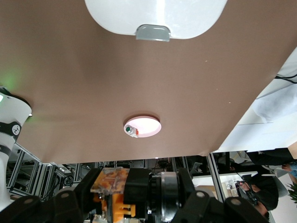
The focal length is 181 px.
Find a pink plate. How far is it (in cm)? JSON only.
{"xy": [144, 125], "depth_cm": 86.6}
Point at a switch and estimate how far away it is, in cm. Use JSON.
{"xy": [132, 131], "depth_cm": 88.4}
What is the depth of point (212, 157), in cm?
123.9
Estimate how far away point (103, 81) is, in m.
0.63
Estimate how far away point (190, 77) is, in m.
0.65
